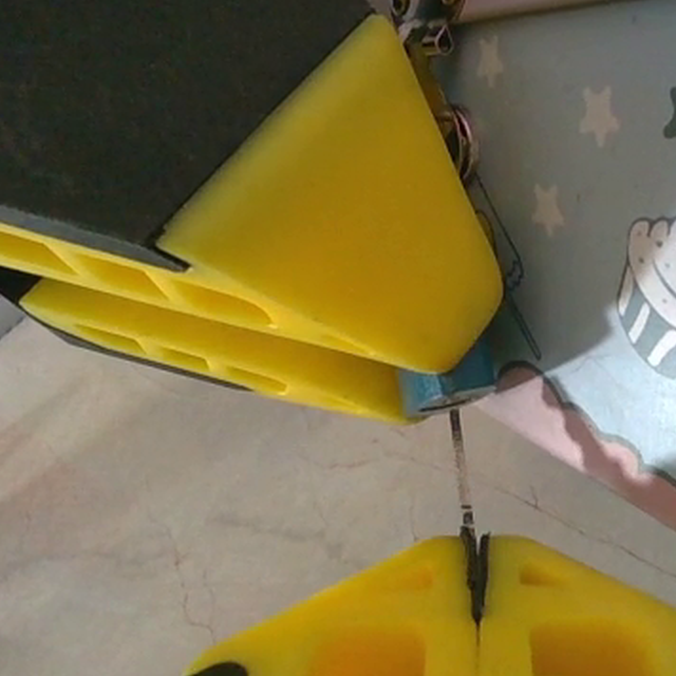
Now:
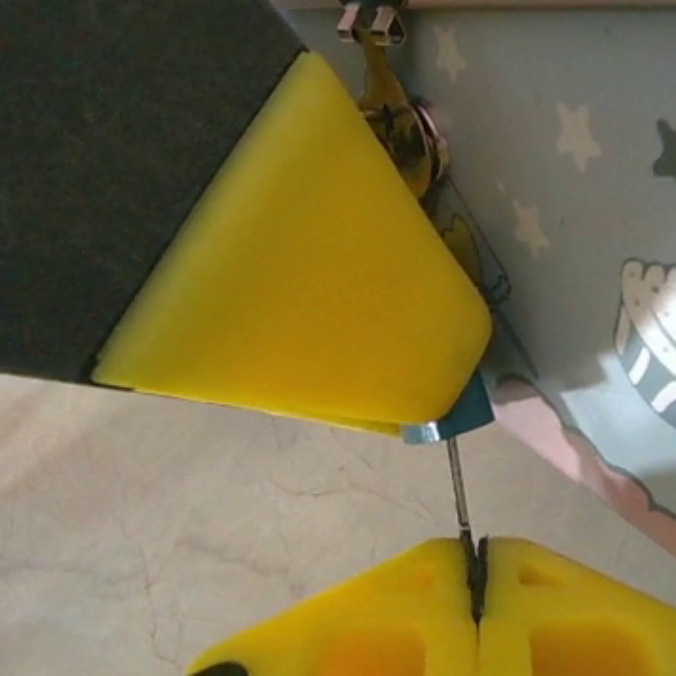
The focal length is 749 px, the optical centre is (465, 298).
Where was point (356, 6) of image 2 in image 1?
moved
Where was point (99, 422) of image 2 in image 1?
[119, 422]
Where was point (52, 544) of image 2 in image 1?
[72, 534]
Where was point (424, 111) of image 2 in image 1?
moved
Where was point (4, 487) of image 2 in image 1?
[18, 488]
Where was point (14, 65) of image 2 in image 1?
moved
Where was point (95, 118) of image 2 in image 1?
moved
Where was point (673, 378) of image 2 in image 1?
moved
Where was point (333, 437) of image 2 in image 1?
[365, 414]
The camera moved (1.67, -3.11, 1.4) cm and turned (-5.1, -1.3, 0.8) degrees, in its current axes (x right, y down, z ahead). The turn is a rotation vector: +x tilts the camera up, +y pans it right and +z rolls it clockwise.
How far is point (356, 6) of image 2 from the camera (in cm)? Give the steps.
Same point in image 1: it moved, so can't triangulate
Depth by eye ≈ 9.3 cm
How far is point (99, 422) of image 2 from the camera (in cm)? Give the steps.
Same point in image 1: (119, 422)
Lens distortion: small
With the camera's turn undone = (119, 422) rotated by (5.1, 1.3, -0.8) degrees = (144, 358)
Parallax in y = 358 - 422 = -64 px
Pixels from centre = 358 - 298 = 60 px
Depth = (focal length · move down - pixels from centre · move ahead) / parallax = (749 · (-3.11) - 60 · 1.4) / (-64) = (-2329.39 - 84) / (-64) = -2413.39 / (-64) = 37.7 cm
